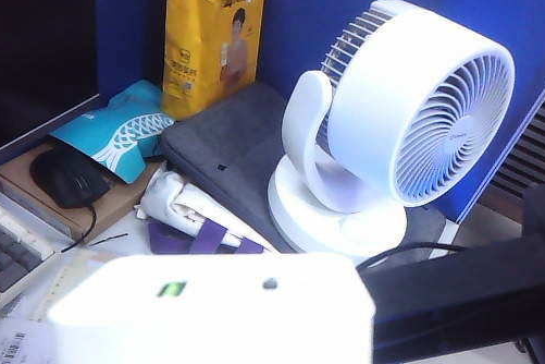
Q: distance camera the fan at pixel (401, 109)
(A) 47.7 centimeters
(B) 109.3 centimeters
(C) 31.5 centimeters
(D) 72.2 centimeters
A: A
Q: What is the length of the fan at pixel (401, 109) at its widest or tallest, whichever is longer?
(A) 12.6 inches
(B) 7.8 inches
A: A
